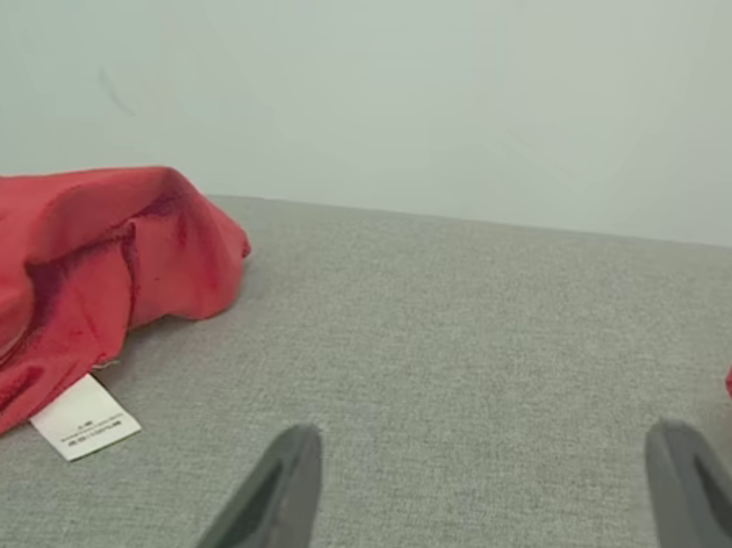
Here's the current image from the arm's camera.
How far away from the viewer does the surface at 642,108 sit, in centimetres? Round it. 62
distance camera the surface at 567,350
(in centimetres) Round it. 33
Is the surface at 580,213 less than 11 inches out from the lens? nope
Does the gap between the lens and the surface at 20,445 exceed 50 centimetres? nope
